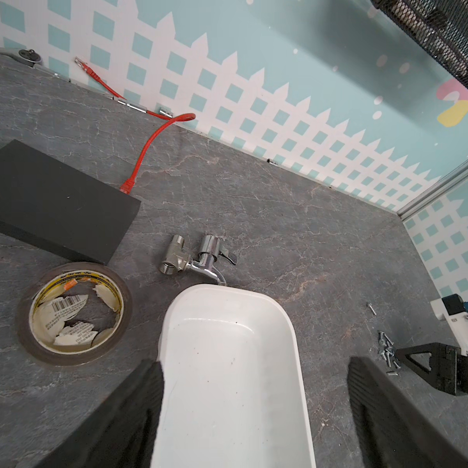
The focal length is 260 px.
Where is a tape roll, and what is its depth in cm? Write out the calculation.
Pixel: (39, 340)
Opposite edges: (42, 276), (106, 352)
Span in pixels = √((106 − 42)² + (352 − 276)²) = 99 px
Real span ≈ 9.6 cm
Depth = focal length × real span ÷ span in pixels = 260 × 9.6 ÷ 99 = 25.2 cm
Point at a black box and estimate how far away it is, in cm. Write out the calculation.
Pixel: (26, 195)
Opposite edges: (23, 241), (55, 159)
Span in pixels = √((55 − 23)² + (241 − 159)²) = 88 px
Real span ≈ 10.3 cm
Depth = focal length × real span ÷ span in pixels = 260 × 10.3 ÷ 88 = 30.4 cm
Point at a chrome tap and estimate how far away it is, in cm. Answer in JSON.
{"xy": [176, 262], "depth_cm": 34.4}
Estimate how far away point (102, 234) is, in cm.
31.0
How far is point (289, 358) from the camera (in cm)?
31.4
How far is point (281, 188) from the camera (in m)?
0.60
